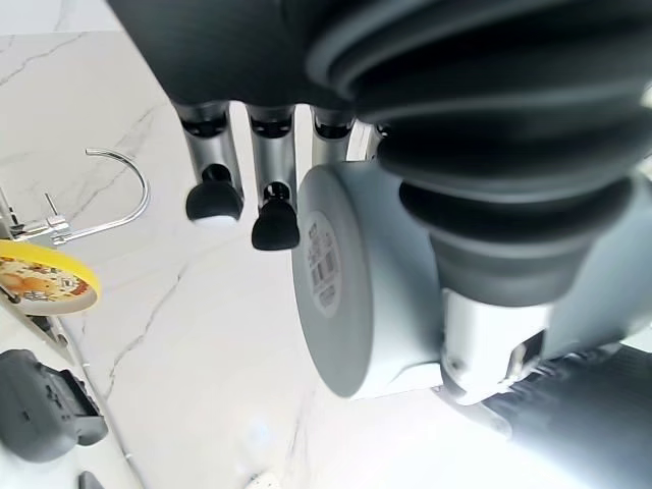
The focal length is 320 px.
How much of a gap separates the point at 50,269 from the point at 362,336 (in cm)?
46.9

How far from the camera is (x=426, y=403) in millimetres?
833

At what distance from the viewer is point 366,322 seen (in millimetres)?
122

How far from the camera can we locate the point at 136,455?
0.572 meters

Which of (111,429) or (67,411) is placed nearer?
(67,411)

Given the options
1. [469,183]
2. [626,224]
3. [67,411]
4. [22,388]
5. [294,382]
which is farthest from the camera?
[294,382]

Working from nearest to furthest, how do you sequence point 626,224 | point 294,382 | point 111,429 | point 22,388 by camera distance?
point 626,224 → point 22,388 → point 111,429 → point 294,382

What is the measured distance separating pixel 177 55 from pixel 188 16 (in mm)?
12

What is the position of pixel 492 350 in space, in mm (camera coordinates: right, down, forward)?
(54, 29, 105)

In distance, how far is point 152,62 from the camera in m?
0.088

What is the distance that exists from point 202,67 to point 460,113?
0.235 ft

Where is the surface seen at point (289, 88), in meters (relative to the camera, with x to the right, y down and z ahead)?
(-0.012, -0.054, 0.098)

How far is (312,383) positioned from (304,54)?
2.487 ft

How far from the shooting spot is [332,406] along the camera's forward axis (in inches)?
29.35

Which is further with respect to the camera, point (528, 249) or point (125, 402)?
point (125, 402)

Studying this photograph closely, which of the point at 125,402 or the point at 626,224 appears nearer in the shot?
the point at 626,224

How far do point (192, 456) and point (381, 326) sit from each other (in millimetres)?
657

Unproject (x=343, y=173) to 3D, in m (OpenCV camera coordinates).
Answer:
(0.006, -0.036, 0.128)

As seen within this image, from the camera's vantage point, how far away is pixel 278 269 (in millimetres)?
877

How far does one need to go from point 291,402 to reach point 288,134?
2.243 ft

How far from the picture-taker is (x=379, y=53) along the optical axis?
0.071 metres

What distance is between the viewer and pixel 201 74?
92mm

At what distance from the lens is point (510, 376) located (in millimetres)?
113
